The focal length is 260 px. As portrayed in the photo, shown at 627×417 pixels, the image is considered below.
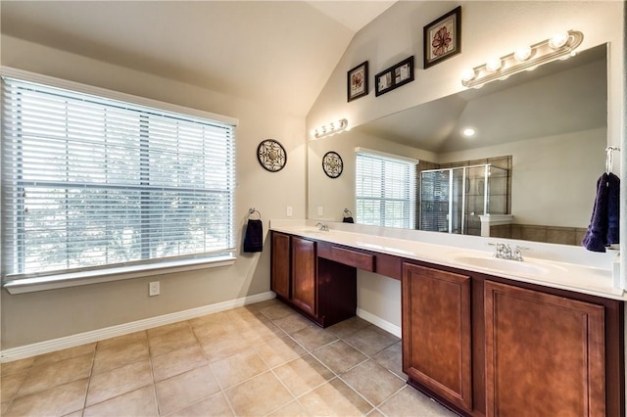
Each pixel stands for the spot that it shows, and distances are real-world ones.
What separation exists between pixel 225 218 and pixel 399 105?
2.05m

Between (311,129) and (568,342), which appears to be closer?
(568,342)

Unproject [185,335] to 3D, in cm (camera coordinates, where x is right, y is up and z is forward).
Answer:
(-113, -112, 228)

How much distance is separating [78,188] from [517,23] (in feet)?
10.7

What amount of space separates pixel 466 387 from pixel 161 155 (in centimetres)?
287

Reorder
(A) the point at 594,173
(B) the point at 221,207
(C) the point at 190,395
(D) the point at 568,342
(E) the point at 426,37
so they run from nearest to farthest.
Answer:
1. (D) the point at 568,342
2. (A) the point at 594,173
3. (C) the point at 190,395
4. (E) the point at 426,37
5. (B) the point at 221,207

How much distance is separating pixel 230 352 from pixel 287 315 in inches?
29.7

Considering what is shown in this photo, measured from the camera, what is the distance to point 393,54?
7.28 feet

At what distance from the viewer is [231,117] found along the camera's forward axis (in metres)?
2.77

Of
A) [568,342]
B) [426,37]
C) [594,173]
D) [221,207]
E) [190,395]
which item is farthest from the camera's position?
[221,207]

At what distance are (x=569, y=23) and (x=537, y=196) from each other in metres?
0.91

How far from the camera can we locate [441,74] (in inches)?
74.4

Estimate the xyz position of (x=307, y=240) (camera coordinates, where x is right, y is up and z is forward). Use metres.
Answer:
(-0.06, -0.31, 2.51)

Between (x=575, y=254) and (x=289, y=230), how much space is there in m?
2.27

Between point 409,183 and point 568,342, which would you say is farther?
point 409,183

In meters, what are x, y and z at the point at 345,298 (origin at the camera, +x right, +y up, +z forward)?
(0.32, -0.90, 2.58)

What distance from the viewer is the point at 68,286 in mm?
2033

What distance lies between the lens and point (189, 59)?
233 cm

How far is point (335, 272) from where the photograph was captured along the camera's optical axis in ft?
8.27

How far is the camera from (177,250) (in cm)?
255

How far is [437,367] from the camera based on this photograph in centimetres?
147

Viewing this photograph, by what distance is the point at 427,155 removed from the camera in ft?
6.80

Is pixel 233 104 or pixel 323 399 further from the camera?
pixel 233 104
